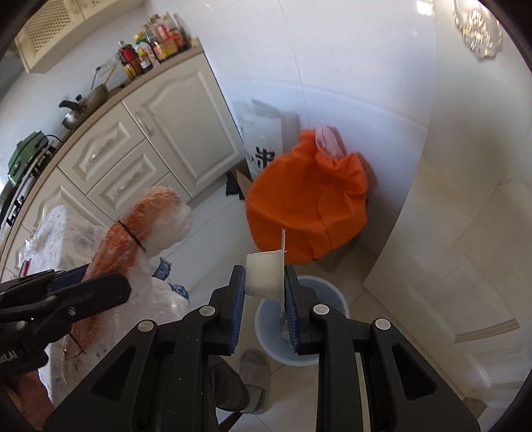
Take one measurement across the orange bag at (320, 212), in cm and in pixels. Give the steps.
Physical size ≈ 29.2 cm
Opposite edges: (270, 162), (349, 241)
Size in the image = √((349 − 270)² + (241 − 162)²) = 112 px
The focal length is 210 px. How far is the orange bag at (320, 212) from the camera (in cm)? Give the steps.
Depth = focal length × physical size ÷ size in the image = 210 × 29.2 ÷ 112 = 54.8 cm
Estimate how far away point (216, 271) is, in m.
0.92
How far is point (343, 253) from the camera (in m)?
0.79
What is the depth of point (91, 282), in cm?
7.1
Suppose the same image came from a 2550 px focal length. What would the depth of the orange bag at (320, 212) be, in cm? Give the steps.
Depth = focal length × physical size ÷ size in the image = 2550 × 29.2 ÷ 112 = 664.8 cm
